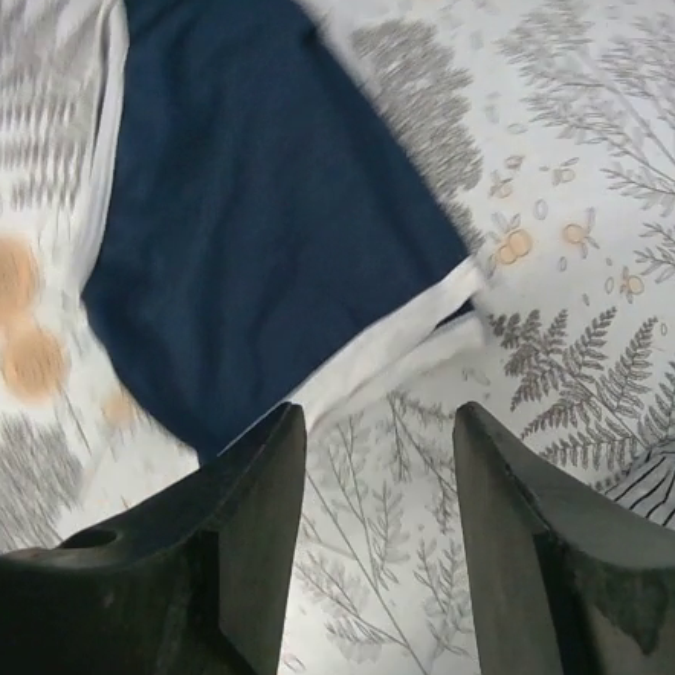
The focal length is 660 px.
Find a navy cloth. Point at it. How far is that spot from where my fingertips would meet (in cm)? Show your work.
Where the fingertips would meet: pixel (378, 417), depth ≈ 14.9 cm
Navy cloth: pixel (278, 228), depth ≈ 27.6 cm
Forward = object depth − fingertip depth = 27.6 − 14.9 = 12.7 cm
Right of the fingertips ≈ -4.2 cm
Down from the fingertips ≈ -6.3 cm
Total distance = √(forward² + right² + down²) = √(12.7² + (-4.2)² + (-6.3)²) = 14.8 cm
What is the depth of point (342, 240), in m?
0.27
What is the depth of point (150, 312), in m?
0.26
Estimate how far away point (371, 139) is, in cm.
28.0
